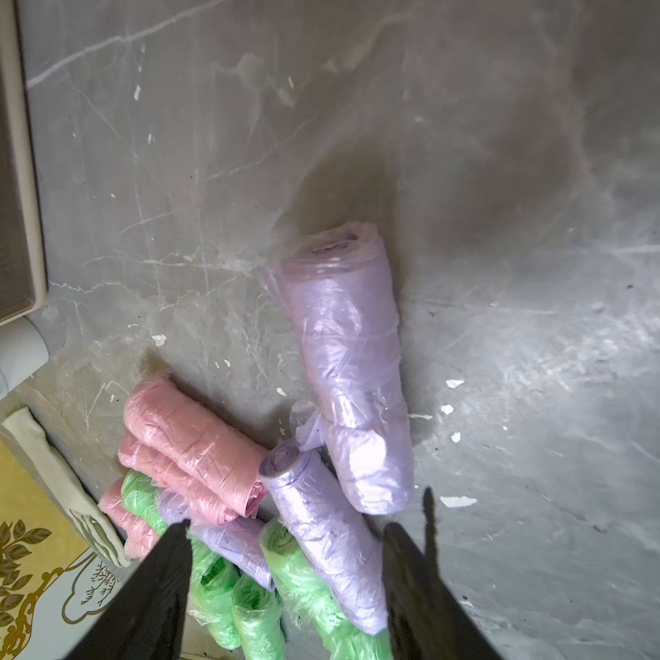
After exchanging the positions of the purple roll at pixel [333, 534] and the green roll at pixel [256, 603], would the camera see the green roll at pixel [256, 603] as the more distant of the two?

no

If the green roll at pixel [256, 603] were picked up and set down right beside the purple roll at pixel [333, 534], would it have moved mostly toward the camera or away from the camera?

toward the camera

